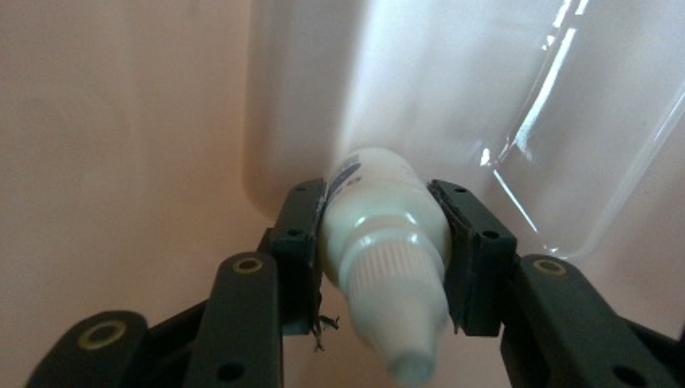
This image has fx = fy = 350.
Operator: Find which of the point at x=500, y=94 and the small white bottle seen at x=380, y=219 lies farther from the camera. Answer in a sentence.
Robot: Comparing the small white bottle seen at x=380, y=219 and the point at x=500, y=94, the more distant object is the point at x=500, y=94.
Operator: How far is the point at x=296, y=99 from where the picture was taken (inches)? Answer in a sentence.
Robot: Along the camera's viewing axis, the point at x=296, y=99 is 4.9 in out.
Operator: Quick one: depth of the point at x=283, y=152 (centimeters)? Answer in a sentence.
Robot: The point at x=283, y=152 lies at roughly 13.3 cm from the camera.
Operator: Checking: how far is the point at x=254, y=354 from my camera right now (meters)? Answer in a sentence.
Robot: The depth of the point at x=254, y=354 is 0.051 m.
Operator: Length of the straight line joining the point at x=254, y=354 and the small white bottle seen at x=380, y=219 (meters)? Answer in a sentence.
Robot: The distance from the point at x=254, y=354 to the small white bottle seen at x=380, y=219 is 0.038 m.
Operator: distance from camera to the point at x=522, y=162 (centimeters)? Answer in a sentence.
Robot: The point at x=522, y=162 lies at roughly 12.5 cm from the camera.
